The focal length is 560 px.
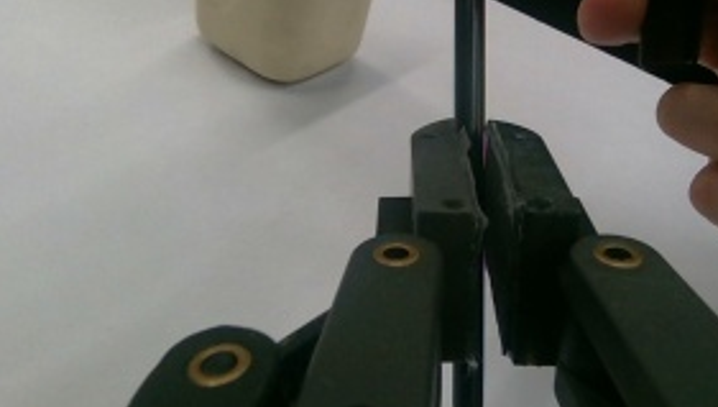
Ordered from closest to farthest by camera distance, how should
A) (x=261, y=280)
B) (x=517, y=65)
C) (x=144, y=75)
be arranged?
(x=261, y=280)
(x=144, y=75)
(x=517, y=65)

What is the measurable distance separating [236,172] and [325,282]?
0.238 ft

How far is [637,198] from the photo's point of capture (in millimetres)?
311

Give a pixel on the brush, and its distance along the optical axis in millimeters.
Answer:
(466, 11), 100 millimeters

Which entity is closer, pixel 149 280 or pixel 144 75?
pixel 149 280

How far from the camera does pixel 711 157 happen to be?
155 millimetres

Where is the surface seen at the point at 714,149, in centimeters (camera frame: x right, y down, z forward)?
(10.4, -1.5, 15.1)

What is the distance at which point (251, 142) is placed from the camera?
0.283 m

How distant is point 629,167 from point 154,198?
27.1 cm

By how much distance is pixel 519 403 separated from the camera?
0.206 meters

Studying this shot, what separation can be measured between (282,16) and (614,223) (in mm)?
210

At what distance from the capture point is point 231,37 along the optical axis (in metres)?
0.312

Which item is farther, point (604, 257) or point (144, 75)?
point (144, 75)

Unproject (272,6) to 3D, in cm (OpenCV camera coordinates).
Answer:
(-4.4, -10.2, 28.6)

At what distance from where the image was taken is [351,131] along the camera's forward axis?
30.5cm

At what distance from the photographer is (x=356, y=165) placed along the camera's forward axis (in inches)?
11.25

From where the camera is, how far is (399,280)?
0.069 m

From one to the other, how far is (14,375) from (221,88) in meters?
0.173
